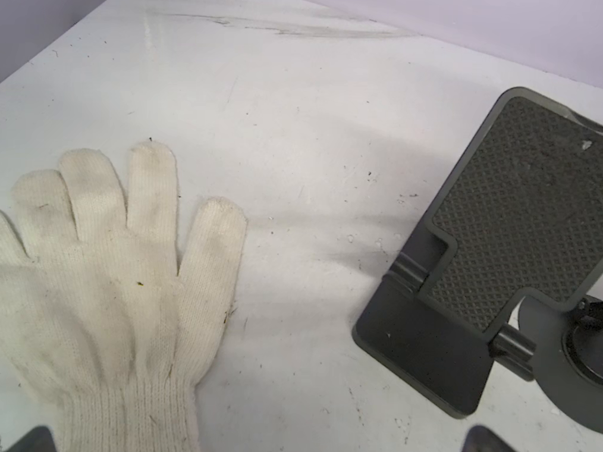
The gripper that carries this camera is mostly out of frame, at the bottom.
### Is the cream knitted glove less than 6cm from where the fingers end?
no

